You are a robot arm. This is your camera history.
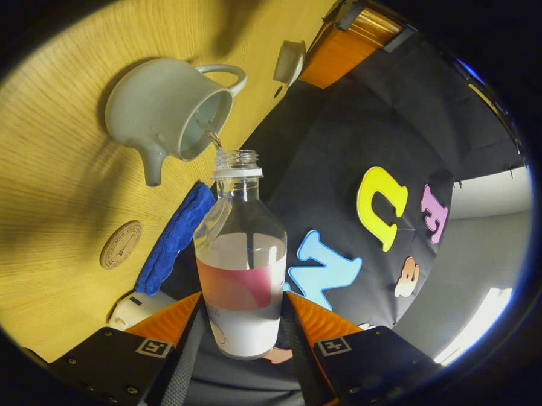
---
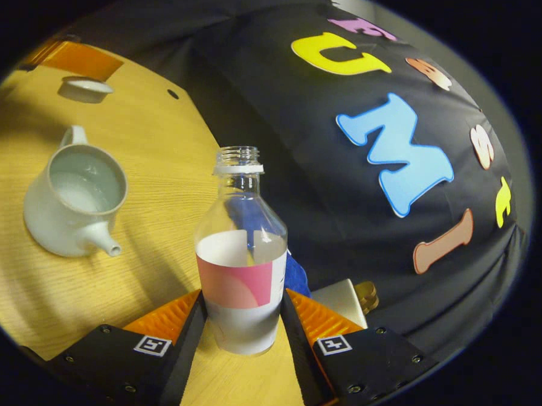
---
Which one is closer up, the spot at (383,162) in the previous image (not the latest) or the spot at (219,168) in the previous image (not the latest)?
The spot at (219,168) in the previous image (not the latest).
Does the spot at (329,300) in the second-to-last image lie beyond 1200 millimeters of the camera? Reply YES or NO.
NO.
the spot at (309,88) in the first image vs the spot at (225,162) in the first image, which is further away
The spot at (309,88) in the first image.
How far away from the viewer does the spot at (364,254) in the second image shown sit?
499 millimeters.
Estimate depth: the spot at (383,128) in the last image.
461 millimeters.
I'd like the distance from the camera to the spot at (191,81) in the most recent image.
520 millimeters.
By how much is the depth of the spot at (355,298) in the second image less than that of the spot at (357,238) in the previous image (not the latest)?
349 millimeters.
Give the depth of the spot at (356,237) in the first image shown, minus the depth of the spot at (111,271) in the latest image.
548 millimeters.
